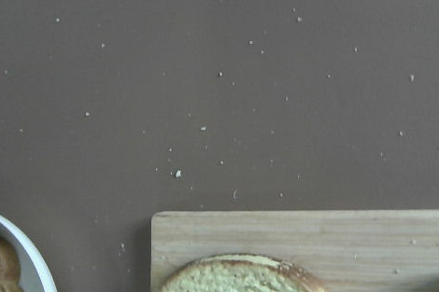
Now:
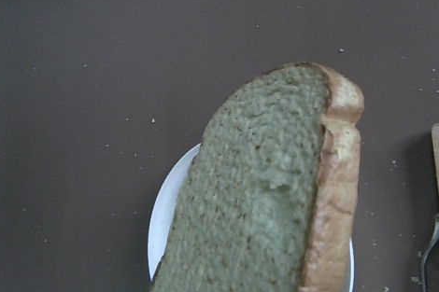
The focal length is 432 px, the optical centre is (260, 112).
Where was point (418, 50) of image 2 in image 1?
[160, 126]
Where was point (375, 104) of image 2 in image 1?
[113, 180]
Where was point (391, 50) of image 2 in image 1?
[135, 122]
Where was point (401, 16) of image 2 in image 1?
[148, 85]
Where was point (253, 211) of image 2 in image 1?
out of view
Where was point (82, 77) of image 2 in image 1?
out of view
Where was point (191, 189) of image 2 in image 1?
out of view
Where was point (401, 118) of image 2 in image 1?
[135, 197]
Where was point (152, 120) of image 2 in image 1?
out of view
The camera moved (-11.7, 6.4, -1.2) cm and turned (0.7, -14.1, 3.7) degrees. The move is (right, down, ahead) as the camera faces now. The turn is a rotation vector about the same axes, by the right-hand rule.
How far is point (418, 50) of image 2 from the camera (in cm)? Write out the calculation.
Match in image 1: (160, 126)
Lens distortion: small
With the camera's turn undone = (160, 126) rotated by (-0.7, 14.1, -3.7) degrees = (269, 134)
Shift in x = 269 − 418 = -149 px
Pixels from centre = 269 − 260 = 9 px
Depth = (focal length × move right − pixels from centre × move ahead) ÷ shift = (432 × (-11.7) − 9 × (-1.2)) ÷ (-149) = (-5054.4 − (-10.8)) ÷ (-149) = -5043.6 ÷ (-149) = 33.8 cm
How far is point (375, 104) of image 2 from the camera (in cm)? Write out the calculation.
Match in image 1: (113, 180)
Lens distortion: small
With the camera's turn undone = (113, 180) rotated by (-0.7, 14.1, -3.7) degrees = (229, 188)
Shift in x = 229 − 375 = -146 px
Pixels from centre = 229 − 260 = -31 px
Depth = (focal length × move right − pixels from centre × move ahead) ÷ shift = (432 × (-11.7) − (-31) × (-1.2)) ÷ (-146) = (-5054.4 − 37.2) ÷ (-146) = -5091.6 ÷ (-146) = 34.9 cm
